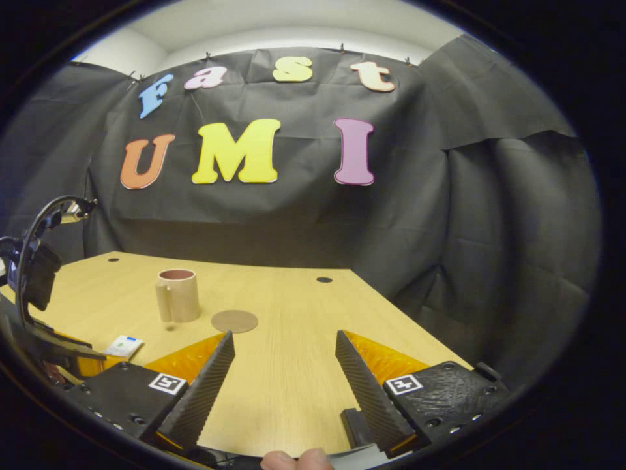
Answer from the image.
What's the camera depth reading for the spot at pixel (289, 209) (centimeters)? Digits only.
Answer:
74.4
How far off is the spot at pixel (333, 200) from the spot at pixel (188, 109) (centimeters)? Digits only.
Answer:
87.5
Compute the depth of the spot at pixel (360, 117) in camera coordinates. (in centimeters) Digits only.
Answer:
73.6
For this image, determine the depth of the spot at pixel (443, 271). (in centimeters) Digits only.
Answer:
74.6
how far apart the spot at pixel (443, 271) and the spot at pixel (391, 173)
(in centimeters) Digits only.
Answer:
50.2
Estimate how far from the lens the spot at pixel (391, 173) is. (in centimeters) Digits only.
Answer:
75.3
